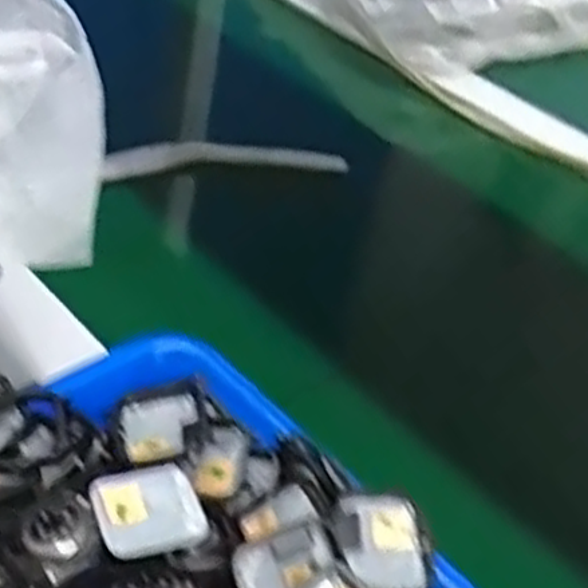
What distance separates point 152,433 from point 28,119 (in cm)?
13.8

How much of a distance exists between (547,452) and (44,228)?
30.78 inches

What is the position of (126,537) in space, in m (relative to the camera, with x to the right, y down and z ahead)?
(-0.061, 0.088, 0.341)

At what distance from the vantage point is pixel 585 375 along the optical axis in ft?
3.23

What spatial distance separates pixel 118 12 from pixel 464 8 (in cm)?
33.3

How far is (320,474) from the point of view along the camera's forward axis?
394 millimetres

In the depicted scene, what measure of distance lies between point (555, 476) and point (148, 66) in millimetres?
585

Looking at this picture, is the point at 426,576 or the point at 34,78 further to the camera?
the point at 426,576

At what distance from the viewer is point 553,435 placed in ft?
3.28

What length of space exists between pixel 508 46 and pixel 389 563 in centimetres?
54.1

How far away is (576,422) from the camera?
0.99m

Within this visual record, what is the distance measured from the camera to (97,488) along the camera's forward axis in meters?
0.36

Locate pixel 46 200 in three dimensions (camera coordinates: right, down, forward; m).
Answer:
(-0.087, -0.033, 0.327)

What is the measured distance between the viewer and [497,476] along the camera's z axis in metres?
1.03

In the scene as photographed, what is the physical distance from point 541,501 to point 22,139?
2.696 feet

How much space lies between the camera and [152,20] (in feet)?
2.94

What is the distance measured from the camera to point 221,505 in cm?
38.1

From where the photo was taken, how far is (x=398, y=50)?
0.76 m

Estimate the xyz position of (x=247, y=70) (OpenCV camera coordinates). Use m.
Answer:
(-0.052, -0.244, 1.030)
